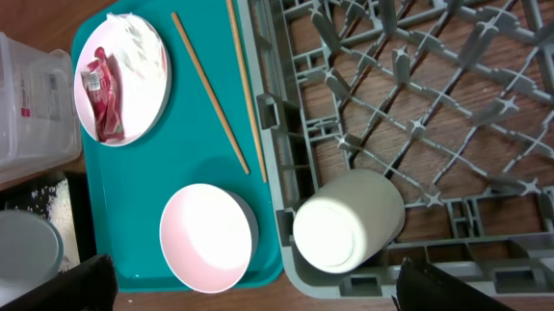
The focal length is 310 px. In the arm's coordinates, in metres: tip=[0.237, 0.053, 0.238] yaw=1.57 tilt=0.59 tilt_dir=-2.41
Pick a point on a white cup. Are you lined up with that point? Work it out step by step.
White cup: pixel (349, 220)
Where the gripper would land: (335, 209)
Error right in the image ≈ 0.009 m
Error up in the image ≈ -0.006 m
Image right, in the arm's axes = (cos(yaw), sin(yaw)) = (cos(1.57), sin(1.57)) = (0.001, 1.000)
Image up, in the arm's axes = (-sin(yaw), cos(yaw)) = (-1.000, 0.001)
Move = error right * image right + error up * image up = 0.009 * (0.001, 1.000) + (-0.006) * (-1.000, 0.001) = (0.006, 0.009) m
New position = tip + move = (0.237, 0.053) + (0.006, 0.009) = (0.243, 0.062) m
Distance to move = sqrt(0.006^2 + 0.009^2) = 0.011 m
Lined up (within 0.02 m)? 0.011 < 0.02, so yes
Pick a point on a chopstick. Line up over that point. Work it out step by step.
Chopstick: pixel (173, 14)
Where the gripper would land: (335, 209)
Error right in the image ≈ -0.235 m
Error up in the image ≈ 0.228 m
Image right, in the arm's axes = (cos(yaw), sin(yaw)) = (cos(1.57), sin(1.57)) = (0.001, 1.000)
Image up, in the arm's axes = (-sin(yaw), cos(yaw)) = (-1.000, 0.001)
Move = error right * image right + error up * image up = -0.235 * (0.001, 1.000) + 0.228 * (-1.000, 0.001) = (-0.228, -0.235) m
New position = tip + move = (0.237, 0.053) + (-0.228, -0.235) = (0.009, -0.182) m
Distance to move = sqrt((-0.228)^2 + (-0.235)^2) = 0.327 m
Lined up to begin with (within 0.02 m)? 0.327 >= 0.02, so no
